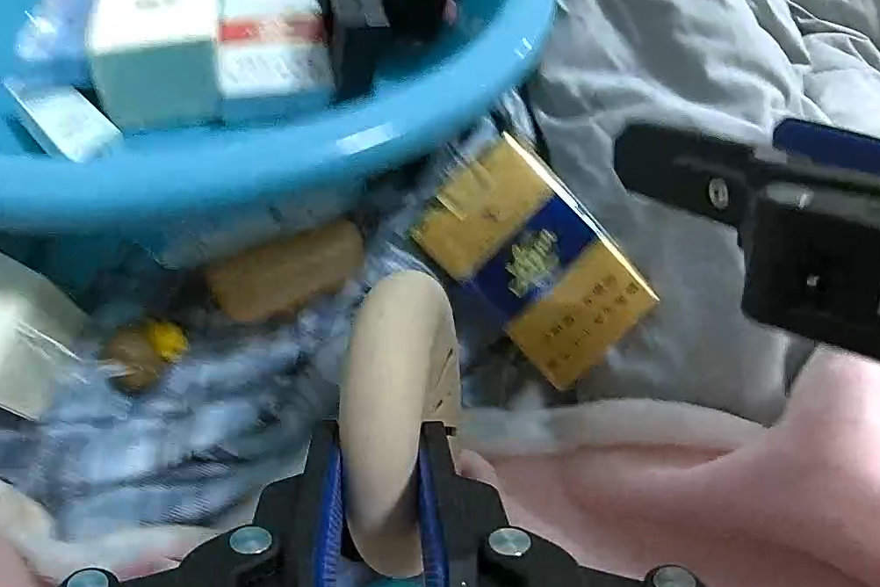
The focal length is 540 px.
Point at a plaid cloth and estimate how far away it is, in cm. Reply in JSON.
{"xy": [239, 423], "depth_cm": 19.4}
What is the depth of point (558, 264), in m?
0.191
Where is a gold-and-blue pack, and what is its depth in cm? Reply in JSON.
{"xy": [502, 225], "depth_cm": 19.4}
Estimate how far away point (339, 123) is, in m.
0.148
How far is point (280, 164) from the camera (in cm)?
14.1
